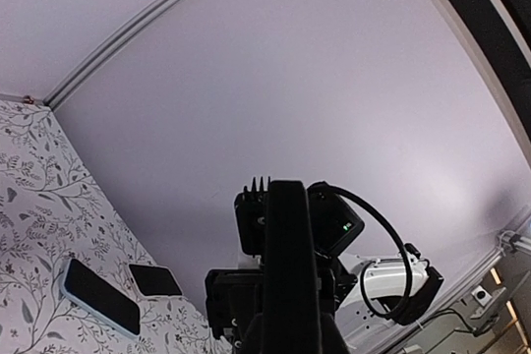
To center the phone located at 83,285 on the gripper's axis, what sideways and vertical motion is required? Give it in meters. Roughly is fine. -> Left 0.30m; down 0.25m
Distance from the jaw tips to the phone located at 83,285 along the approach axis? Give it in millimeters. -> 215mm
